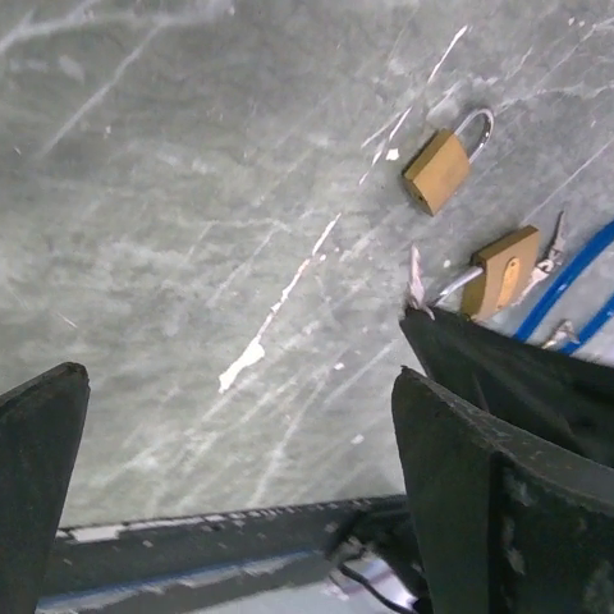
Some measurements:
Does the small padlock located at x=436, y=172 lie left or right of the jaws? Right.
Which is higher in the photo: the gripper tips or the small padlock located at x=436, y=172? The small padlock located at x=436, y=172.
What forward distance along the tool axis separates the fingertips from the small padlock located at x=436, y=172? 147 millimetres.
